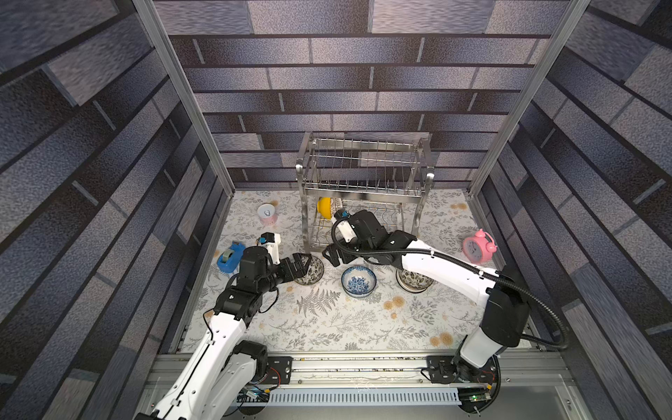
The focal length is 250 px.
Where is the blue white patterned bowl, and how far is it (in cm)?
(357, 282), 90.5 cm
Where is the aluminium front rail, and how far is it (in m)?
(314, 371), 0.772 m
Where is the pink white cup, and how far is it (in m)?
(266, 212), 1.068 m
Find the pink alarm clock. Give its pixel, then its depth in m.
(479, 248), 0.920 m
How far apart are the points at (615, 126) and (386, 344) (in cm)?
83.9
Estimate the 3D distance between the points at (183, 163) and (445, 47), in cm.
97.3
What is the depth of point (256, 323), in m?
0.847
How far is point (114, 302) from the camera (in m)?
0.628
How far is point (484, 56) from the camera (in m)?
0.832
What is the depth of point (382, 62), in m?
0.847
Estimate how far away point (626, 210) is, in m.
0.594
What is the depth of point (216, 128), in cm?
102.2
